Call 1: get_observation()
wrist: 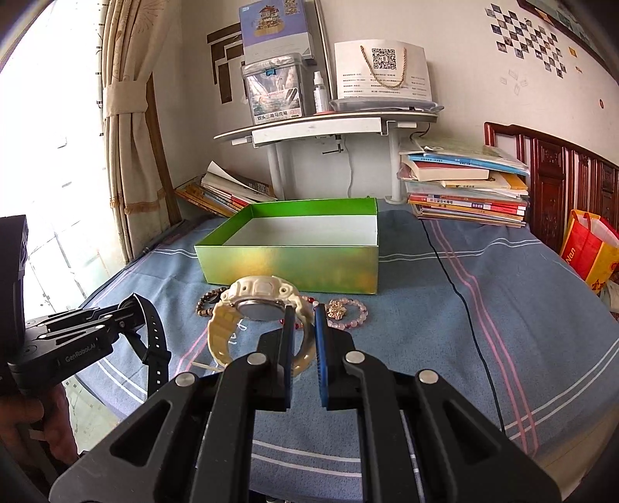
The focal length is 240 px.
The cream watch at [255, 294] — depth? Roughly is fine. 13 centimetres
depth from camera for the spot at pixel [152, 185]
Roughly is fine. 52 centimetres
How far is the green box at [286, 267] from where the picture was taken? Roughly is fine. 32 centimetres
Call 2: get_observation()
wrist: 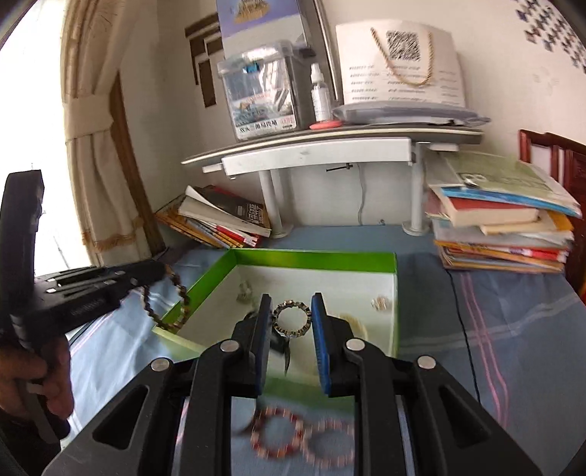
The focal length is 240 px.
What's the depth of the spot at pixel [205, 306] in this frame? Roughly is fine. 34 centimetres
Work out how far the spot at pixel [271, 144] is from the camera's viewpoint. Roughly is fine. 29 centimetres
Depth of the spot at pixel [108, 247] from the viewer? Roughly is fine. 41 centimetres
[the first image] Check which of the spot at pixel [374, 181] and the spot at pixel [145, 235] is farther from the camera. The spot at pixel [374, 181]
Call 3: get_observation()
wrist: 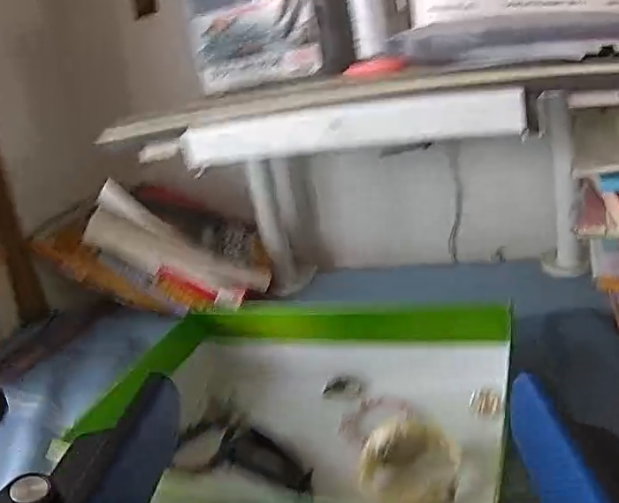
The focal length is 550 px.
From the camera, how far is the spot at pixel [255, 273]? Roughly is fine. 62 centimetres
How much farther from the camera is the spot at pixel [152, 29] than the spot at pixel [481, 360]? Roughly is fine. 28 centimetres
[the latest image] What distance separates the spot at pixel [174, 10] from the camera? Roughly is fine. 66 centimetres
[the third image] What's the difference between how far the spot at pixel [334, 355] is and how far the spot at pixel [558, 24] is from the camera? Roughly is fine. 11 centimetres
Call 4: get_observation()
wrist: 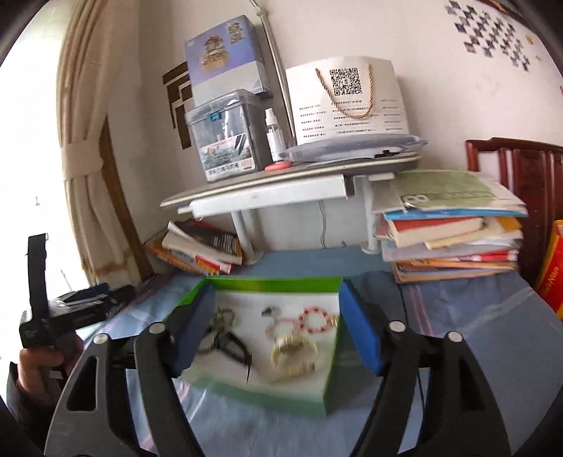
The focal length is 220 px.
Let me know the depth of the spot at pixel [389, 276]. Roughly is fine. 38 centimetres
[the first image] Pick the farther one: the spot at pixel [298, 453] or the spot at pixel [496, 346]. The spot at pixel [496, 346]
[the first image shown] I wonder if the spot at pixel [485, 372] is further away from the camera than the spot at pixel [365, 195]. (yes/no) No
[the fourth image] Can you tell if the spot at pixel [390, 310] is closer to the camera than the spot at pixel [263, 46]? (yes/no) Yes
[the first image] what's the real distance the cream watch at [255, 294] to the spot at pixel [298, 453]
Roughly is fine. 14 centimetres
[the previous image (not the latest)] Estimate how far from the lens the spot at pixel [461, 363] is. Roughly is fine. 41 centimetres
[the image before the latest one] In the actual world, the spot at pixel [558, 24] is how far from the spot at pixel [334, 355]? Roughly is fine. 32 centimetres
